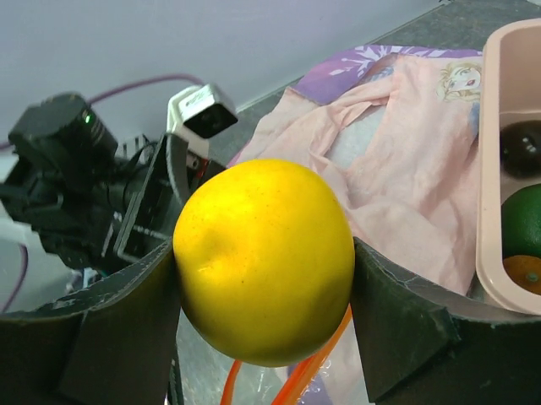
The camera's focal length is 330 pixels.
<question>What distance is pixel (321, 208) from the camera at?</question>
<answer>Depth: 116 millimeters.</answer>
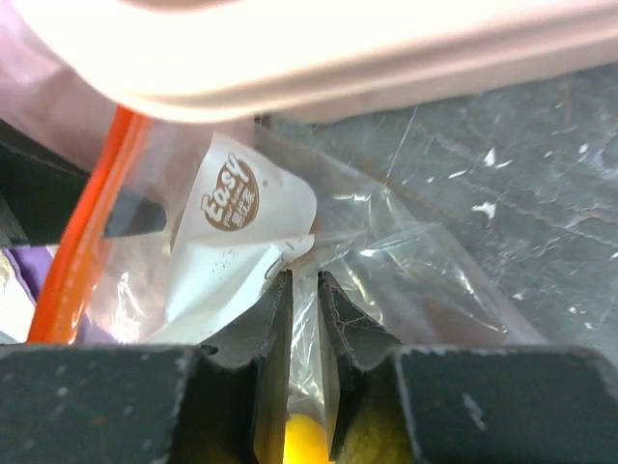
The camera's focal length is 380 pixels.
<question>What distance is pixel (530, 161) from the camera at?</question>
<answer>Depth: 181 millimeters.</answer>
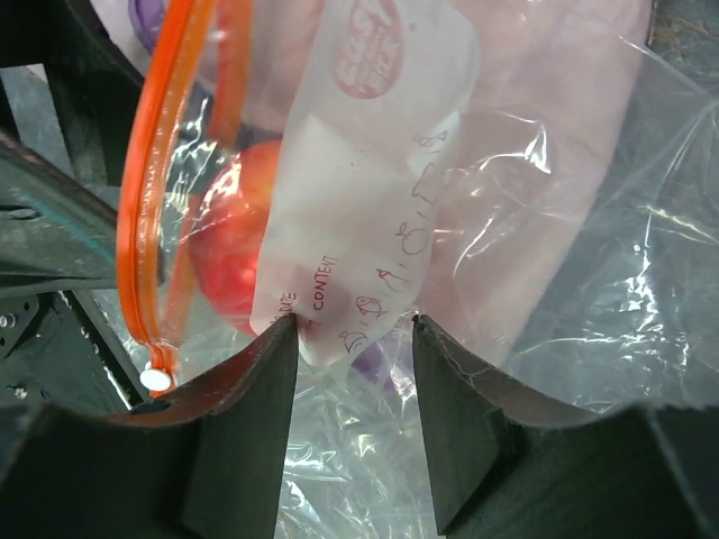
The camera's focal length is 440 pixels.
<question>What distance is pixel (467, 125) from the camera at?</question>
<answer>Depth: 177 millimeters.</answer>
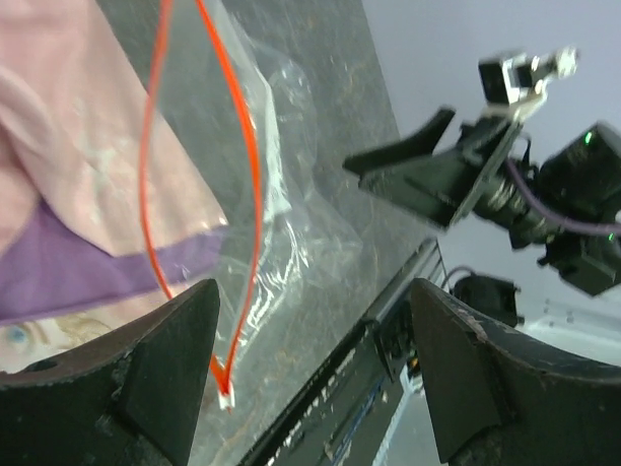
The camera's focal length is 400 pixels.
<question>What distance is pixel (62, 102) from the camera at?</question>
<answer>Depth: 199 millimeters.</answer>
